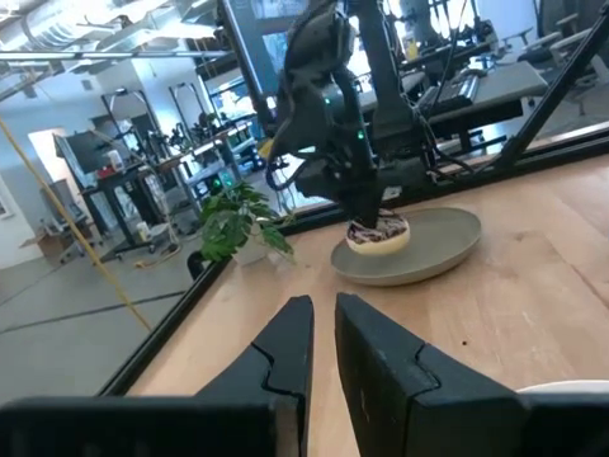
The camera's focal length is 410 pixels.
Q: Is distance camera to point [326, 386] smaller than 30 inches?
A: yes
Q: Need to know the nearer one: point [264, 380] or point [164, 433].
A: point [164, 433]
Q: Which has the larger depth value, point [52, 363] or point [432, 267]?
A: point [52, 363]
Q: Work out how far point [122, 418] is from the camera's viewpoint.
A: approx. 1.3 inches
